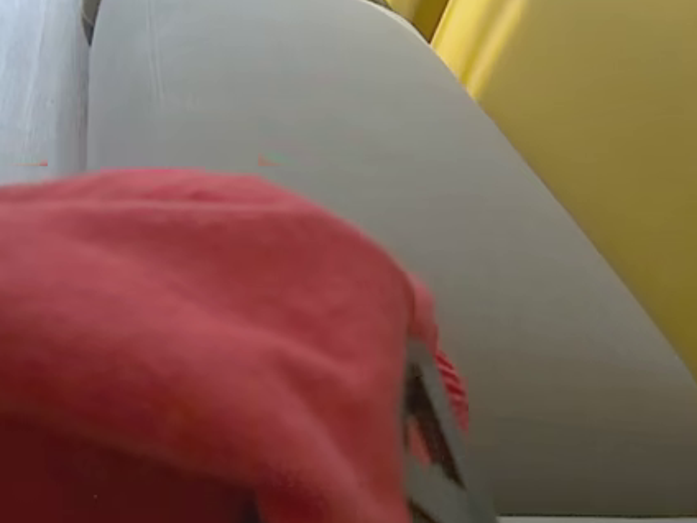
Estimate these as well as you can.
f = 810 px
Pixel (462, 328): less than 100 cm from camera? Yes
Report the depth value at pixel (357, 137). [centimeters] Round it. Approximately 95 cm.
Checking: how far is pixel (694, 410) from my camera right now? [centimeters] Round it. Somewhere near 78 cm.
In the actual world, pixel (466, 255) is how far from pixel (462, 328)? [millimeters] 124 mm or so.
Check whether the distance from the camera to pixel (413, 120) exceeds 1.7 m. No
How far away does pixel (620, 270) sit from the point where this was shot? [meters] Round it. Around 0.97 m.
